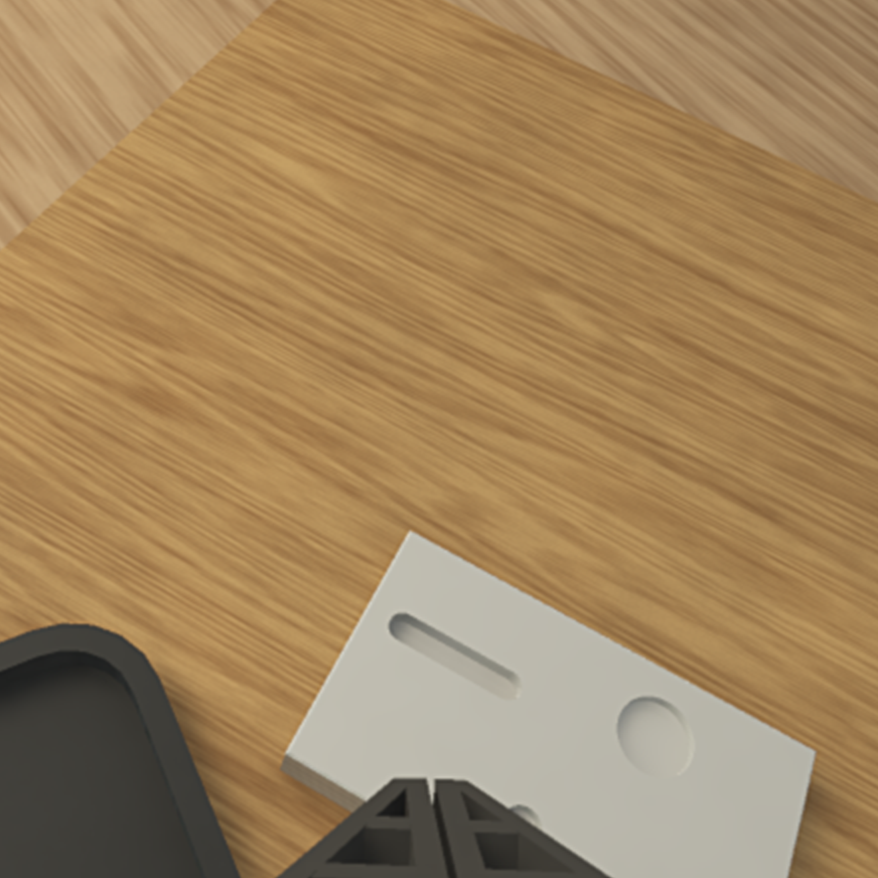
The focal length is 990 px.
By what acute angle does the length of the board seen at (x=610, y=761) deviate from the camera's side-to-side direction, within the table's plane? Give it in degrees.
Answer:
25
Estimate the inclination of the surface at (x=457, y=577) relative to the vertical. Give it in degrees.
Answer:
90
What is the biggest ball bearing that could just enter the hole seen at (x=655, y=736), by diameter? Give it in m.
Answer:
0.019
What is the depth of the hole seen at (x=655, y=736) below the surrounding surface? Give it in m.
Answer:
0.003
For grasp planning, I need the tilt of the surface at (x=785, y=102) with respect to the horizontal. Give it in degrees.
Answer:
0
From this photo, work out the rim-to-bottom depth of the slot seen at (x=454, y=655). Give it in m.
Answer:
0.005
